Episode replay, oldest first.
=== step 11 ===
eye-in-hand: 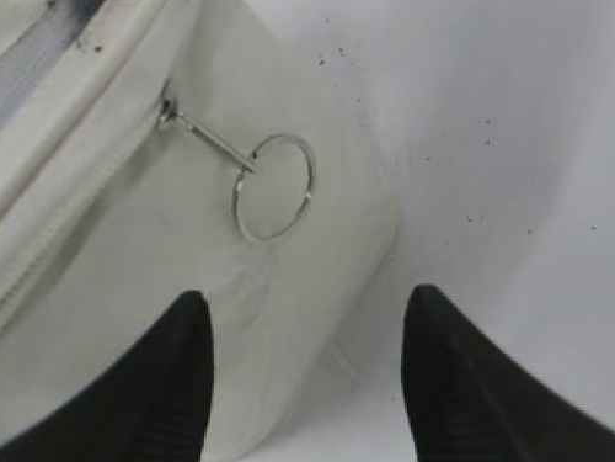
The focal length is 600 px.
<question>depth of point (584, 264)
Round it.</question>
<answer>8 in.</answer>
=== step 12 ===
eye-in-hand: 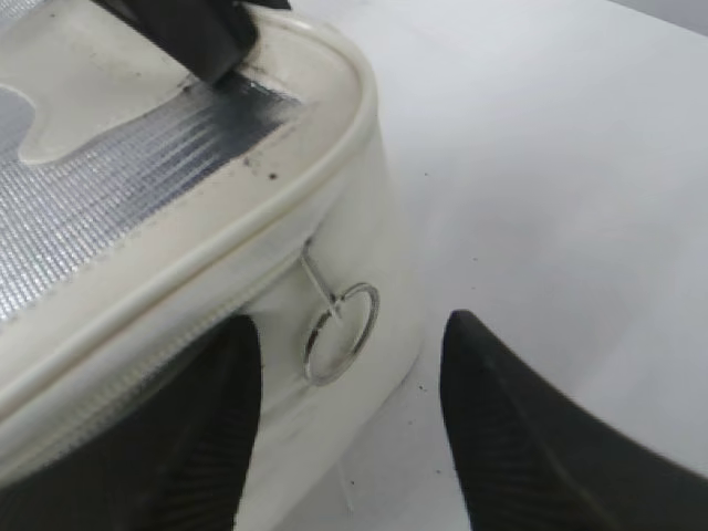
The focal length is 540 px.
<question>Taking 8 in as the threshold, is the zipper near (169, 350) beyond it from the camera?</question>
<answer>No.</answer>
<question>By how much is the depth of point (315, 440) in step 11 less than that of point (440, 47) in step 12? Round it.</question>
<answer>5 in.</answer>
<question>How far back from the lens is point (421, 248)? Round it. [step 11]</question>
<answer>9 in.</answer>
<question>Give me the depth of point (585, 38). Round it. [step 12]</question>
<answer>13 in.</answer>
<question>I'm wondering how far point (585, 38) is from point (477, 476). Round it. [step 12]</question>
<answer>12 in.</answer>
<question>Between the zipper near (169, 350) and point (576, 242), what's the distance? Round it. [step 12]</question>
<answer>8 in.</answer>
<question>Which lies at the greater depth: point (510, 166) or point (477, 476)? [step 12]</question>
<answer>Point (510, 166).</answer>
